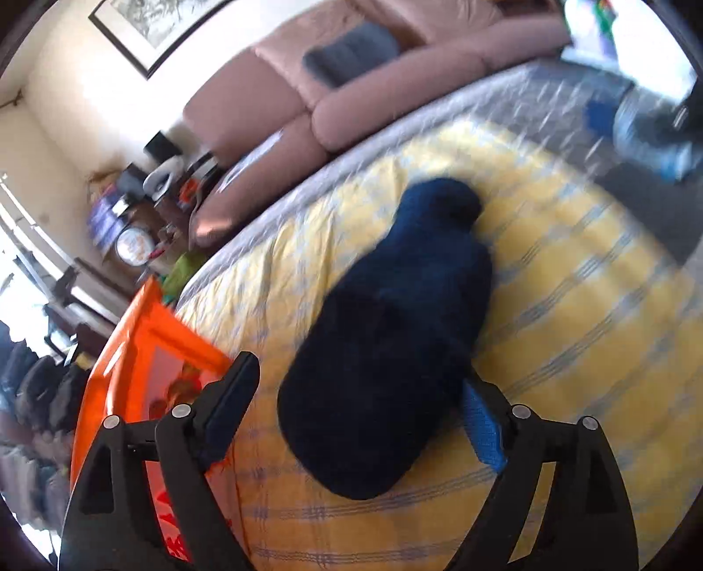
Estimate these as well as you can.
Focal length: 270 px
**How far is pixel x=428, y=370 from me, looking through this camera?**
9.2 cm.

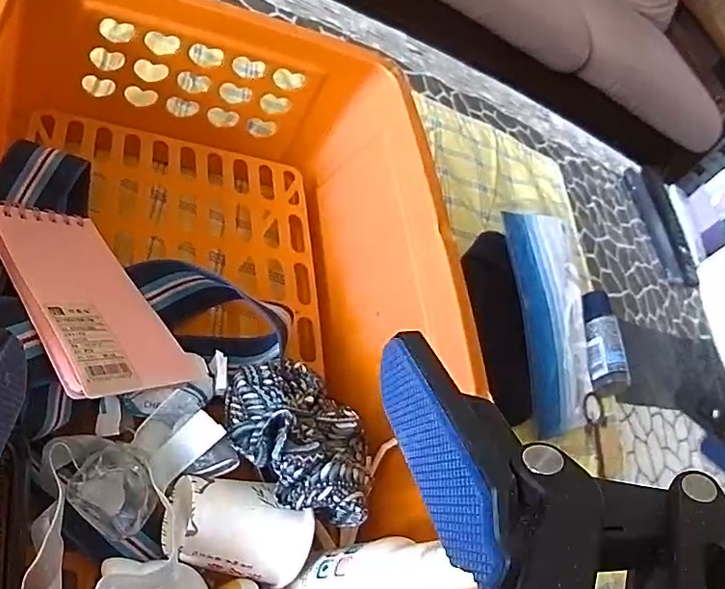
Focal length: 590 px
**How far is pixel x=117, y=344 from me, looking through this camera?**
20.9 cm.

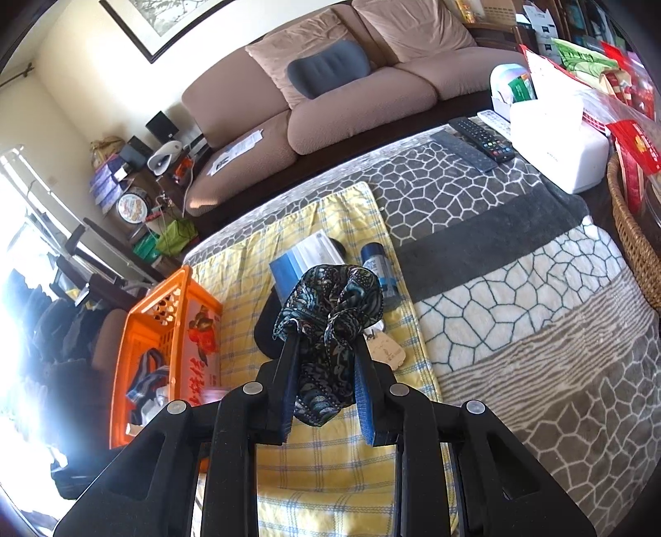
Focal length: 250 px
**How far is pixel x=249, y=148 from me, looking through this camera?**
98.3 cm.

